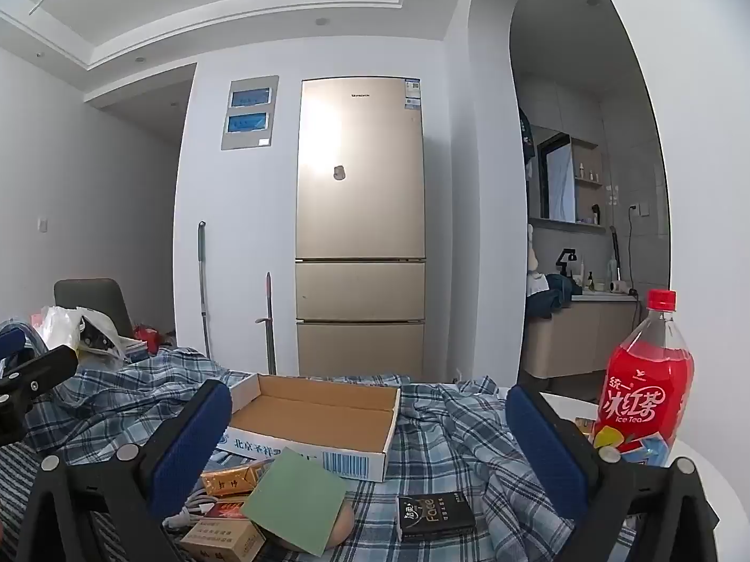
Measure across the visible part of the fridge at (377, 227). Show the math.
Physical size ≈ 51.7 cm
Edge pixels: (296, 226), (424, 228)
Apparent size = √((424 - 296)² + (228 - 226)²) = 128 px
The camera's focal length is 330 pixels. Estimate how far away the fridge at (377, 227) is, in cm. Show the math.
Distance = focal length × physical size / apparent size = 330 × 51.7 / 128 = 133.3 cm
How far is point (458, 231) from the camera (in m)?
1.700
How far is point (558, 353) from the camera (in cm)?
138.2
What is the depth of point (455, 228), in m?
1.724
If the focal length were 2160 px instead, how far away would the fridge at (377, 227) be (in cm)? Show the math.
Distance = focal length × physical size / apparent size = 2160 × 51.7 / 128 = 872.4 cm
